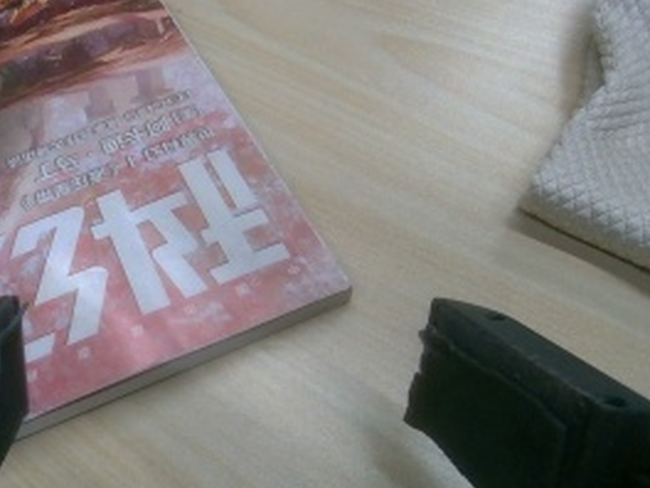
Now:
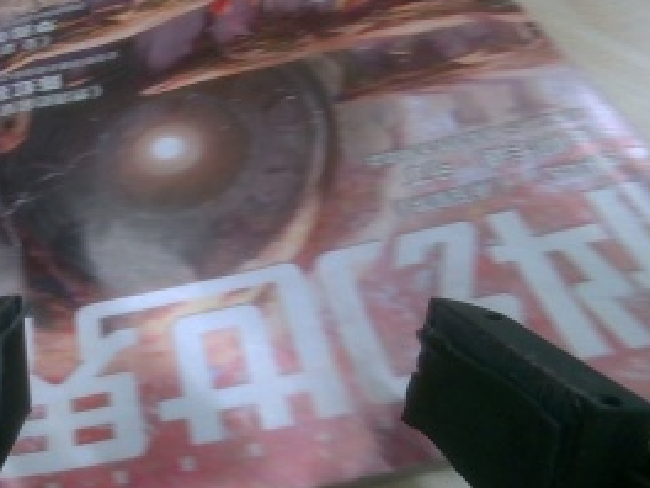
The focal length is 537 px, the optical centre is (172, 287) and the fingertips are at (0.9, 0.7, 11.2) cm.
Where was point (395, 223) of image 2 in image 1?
[19, 216]
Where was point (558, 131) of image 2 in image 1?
[168, 112]
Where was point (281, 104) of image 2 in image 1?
out of view
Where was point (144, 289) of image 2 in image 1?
out of view
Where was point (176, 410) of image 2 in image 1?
out of view
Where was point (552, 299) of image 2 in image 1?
[133, 265]
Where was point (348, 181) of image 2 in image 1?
out of view
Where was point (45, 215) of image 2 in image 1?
out of view
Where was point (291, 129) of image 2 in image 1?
out of view
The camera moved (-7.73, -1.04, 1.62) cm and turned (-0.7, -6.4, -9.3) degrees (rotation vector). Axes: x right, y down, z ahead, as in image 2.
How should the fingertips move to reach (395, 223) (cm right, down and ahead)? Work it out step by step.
In image 1: (19, 216)
Lens distortion: small
With the camera's turn undone = (19, 216) rotated by (0.7, 6.4, 9.3) degrees = (95, 193)
Shift in x = 95 - 395 = -300 px
Pixels from centre = 95 - 172 = -77 px
Depth = (focal length · move right - pixels from centre · move ahead) / shift = (537 · (-7.73) - (-77) · 1.62) / (-300) = (-4151.01 - (-124.74)) / (-300) = -4026.27 / (-300) = 13.4 cm
Right of the camera = (x - centre x) · depth / focal length = (395 - 172) · 13.4 / 537 = 5.6 cm
Down from the camera = (y - centre y) · depth / focal length = (223 - 287) · 13.4 / 537 = -1.6 cm
Offset = (right, down, depth) - fingertips = (5.6, -1.6, 13.4) - (0.9, 0.7, 11.2) = (4.7, -2.3, 2.2) cm
Would closing now pinch that exact spot? no
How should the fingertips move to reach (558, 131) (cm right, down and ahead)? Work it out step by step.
In image 1: (168, 112)
Lens distortion: small
With the camera's turn undone = (168, 112) rotated by (0.7, 6.4, 9.3) degrees = (257, 110)
Shift in x = 257 - 558 = -301 px
Pixels from centre = 257 - 172 = 85 px
Depth = (focal length · move right - pixels from centre · move ahead) / shift = (537 · (-7.73) - 85 · 1.62) / (-301) = (-4151.01 - 137.7) / (-301) = -4288.71 / (-301) = 14.2 cm
Right of the camera = (x - centre x) · depth / focal length = (558 - 172) · 14.2 / 537 = 10.2 cm
Down from the camera = (y - centre y) · depth / focal length = (131 - 287) · 14.2 / 537 = -4.1 cm
Offset = (right, down, depth) - fingertips = (10.2, -4.1, 14.2) - (0.9, 0.7, 11.2) = (9.3, -4.8, 3.0) cm
Would closing now pinch that exact spot? no
